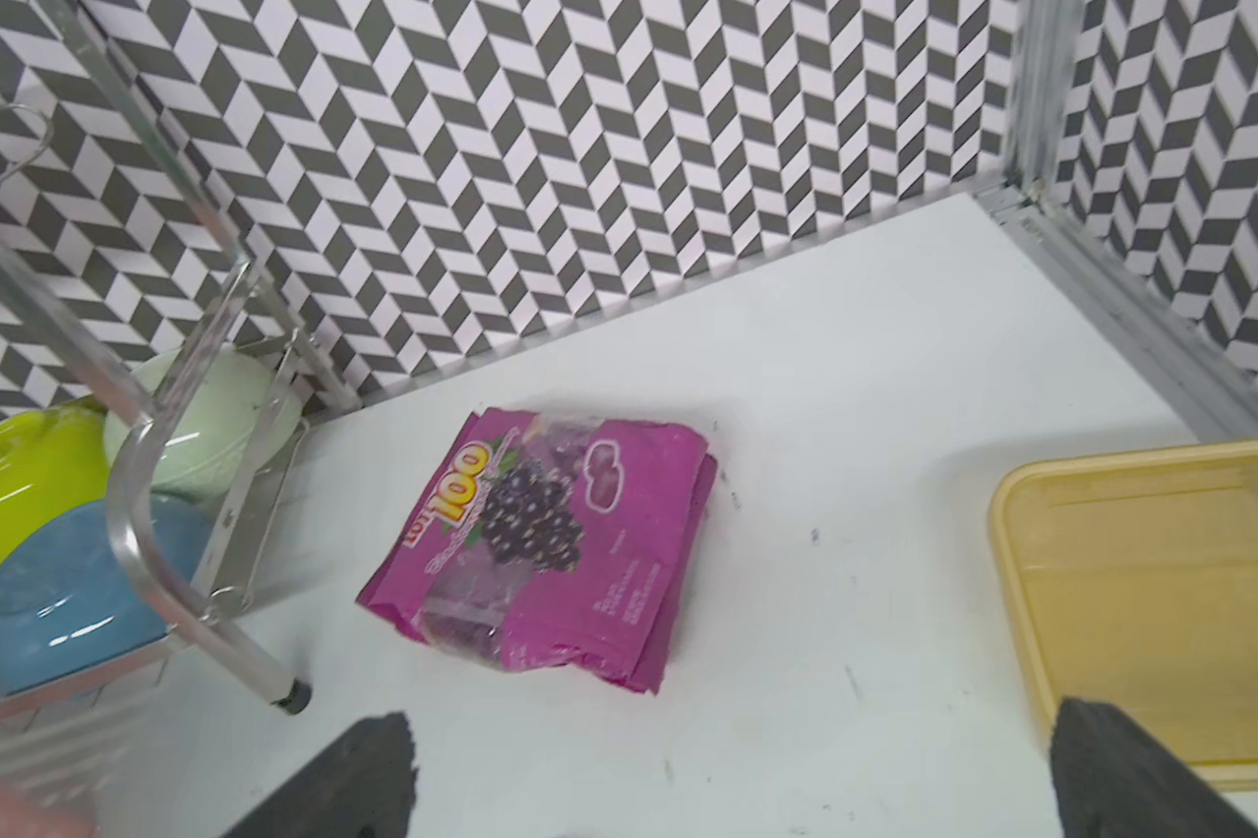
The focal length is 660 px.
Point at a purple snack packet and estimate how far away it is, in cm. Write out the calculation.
Position in the image: (534, 566)
Edge pixels: (501, 668), (567, 417)
Span in the image = sqrt((567 - 501)^2 + (668 - 417)^2) = 260 px
Actual span: about 13.2 cm
Distance from the camera = focal length * actual span / span in the image = 660 * 13.2 / 260 = 33.5 cm
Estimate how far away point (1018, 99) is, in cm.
53.7
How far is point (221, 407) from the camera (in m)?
0.445
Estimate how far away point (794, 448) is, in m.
0.418
